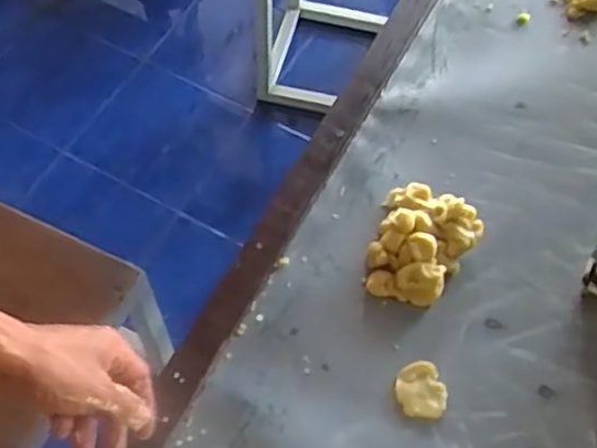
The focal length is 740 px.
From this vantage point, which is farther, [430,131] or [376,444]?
[430,131]

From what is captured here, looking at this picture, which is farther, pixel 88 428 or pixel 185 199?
pixel 185 199

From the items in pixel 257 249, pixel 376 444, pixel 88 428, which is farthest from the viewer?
pixel 257 249

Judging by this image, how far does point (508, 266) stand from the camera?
694 mm

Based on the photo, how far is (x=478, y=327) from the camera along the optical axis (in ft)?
2.18

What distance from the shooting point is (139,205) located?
4.979 feet

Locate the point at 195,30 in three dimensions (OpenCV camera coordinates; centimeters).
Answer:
(-26.6, -50.2, 191.7)

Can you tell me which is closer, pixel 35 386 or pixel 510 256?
pixel 35 386

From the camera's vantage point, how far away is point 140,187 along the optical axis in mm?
1520

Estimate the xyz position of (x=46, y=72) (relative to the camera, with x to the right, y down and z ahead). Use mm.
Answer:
(-574, -346, 1684)

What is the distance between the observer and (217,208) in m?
1.52

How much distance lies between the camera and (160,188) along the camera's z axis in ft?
5.02

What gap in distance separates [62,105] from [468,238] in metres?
1.20

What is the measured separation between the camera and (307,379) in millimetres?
644

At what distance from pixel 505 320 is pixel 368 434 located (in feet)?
0.53

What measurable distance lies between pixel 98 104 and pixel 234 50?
40.1cm

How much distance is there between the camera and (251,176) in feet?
5.14

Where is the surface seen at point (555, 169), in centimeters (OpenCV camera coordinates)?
(25.8, -5.5, 74.7)

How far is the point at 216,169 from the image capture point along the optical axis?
158.0 centimetres

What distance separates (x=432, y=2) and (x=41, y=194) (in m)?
1.02

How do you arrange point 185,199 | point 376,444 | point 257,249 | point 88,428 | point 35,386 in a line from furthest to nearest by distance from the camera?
point 185,199 > point 257,249 > point 376,444 > point 88,428 > point 35,386

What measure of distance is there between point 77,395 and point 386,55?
49.9 centimetres

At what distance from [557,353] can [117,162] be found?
43.16 inches
